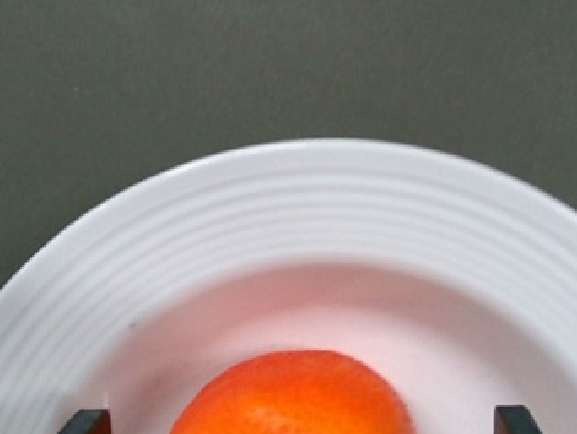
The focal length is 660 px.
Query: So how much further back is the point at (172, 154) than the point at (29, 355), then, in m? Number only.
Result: 0.03
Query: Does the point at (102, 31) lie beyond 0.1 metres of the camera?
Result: yes
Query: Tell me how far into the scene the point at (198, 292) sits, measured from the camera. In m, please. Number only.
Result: 0.18
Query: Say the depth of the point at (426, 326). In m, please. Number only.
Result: 0.18
